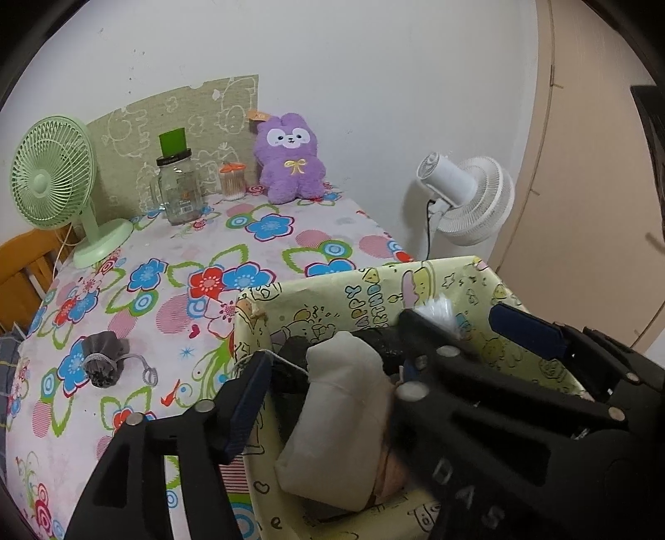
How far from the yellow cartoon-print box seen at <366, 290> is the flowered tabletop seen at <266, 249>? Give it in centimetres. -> 23.0 cm
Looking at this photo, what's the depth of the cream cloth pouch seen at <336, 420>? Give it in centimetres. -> 10.4 cm
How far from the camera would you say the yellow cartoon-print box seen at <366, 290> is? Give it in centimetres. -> 17.6 cm
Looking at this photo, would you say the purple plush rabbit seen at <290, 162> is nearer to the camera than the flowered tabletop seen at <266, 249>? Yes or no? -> no
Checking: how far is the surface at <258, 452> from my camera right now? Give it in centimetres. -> 8.7 cm
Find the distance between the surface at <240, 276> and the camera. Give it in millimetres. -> 315 mm
